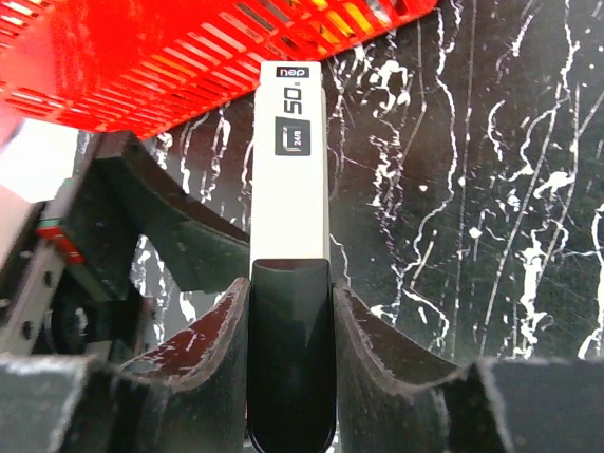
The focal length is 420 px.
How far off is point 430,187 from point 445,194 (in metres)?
0.012

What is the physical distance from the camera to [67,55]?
318 mm

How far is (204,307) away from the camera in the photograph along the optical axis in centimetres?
41.1

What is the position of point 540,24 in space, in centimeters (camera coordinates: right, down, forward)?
(15.3, -12.9, 26.8)

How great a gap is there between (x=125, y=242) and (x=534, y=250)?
22.9 centimetres

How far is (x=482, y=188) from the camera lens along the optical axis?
0.893 feet

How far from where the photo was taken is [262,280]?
0.438 feet

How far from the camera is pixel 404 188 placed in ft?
1.000

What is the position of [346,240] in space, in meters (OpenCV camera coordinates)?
(0.035, 0.011, 0.327)

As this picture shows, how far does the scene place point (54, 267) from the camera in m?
0.146

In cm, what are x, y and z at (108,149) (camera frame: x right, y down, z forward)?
(-8.2, -3.2, 17.4)

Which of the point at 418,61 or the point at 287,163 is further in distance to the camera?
the point at 418,61

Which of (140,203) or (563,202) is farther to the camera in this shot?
(563,202)

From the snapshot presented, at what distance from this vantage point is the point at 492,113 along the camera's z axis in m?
0.276

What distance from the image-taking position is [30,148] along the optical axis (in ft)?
2.043

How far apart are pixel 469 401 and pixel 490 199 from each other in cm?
25.6

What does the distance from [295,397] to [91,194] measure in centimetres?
11.3

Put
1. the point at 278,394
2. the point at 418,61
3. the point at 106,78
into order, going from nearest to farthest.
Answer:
1. the point at 278,394
2. the point at 418,61
3. the point at 106,78

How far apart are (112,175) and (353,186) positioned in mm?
197

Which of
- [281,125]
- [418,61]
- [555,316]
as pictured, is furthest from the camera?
[418,61]

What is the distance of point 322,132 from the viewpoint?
152 millimetres

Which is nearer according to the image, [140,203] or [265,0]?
[140,203]

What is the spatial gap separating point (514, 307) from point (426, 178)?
0.104 meters
